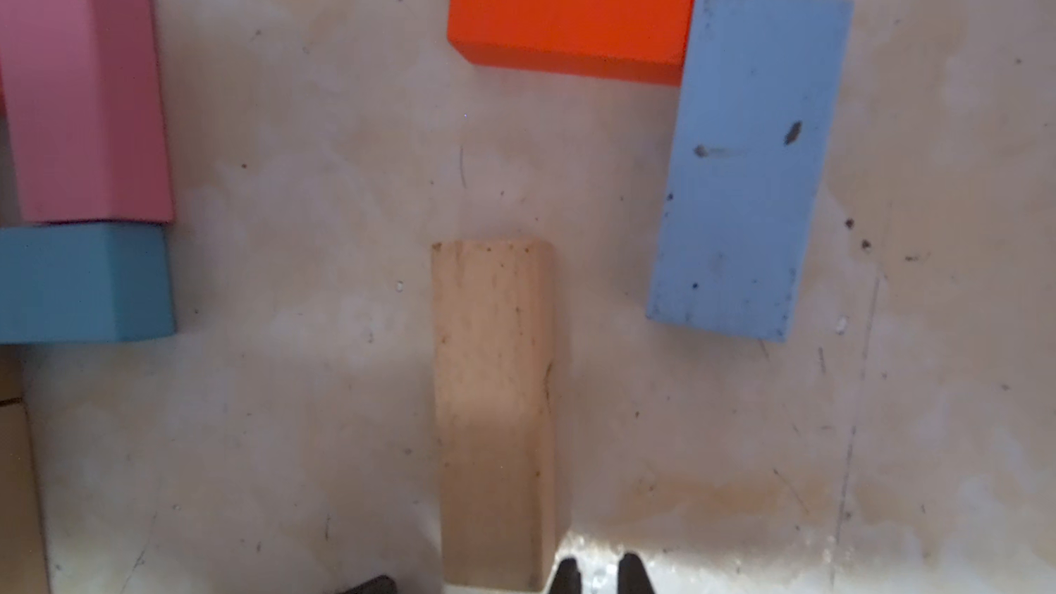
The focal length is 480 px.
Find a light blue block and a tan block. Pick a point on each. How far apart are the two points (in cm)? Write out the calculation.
Light blue block: pixel (765, 40), depth ~ 8.8 cm
Tan block: pixel (493, 278), depth ~ 10.2 cm
Difference across the image ~ 6.7 cm
Depth difference = 10.2 - 8.8 = 1.4 cm
Straight-line distance = sqrt(difference across the image**2 + depth difference**2) = sqrt(6.7**2 + 1.4**2) = 6.8 cm
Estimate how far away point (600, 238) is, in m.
0.111
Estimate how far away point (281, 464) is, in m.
0.132
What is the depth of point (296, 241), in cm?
12.4
